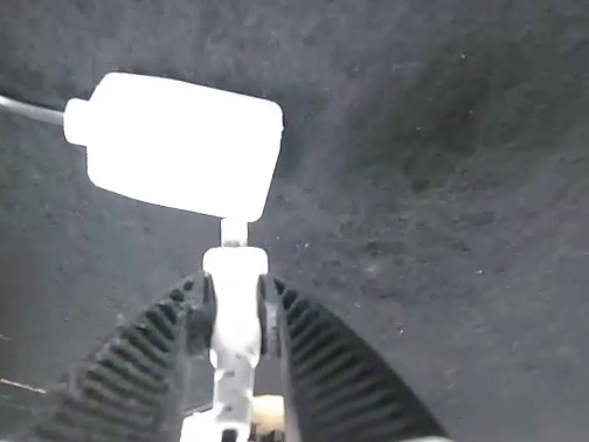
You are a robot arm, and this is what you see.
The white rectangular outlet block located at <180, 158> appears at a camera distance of 137 mm.
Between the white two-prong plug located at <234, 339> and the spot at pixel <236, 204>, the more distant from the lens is the spot at pixel <236, 204>.
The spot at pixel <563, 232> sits 176 mm from the camera.
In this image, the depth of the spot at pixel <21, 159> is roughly 160 mm.
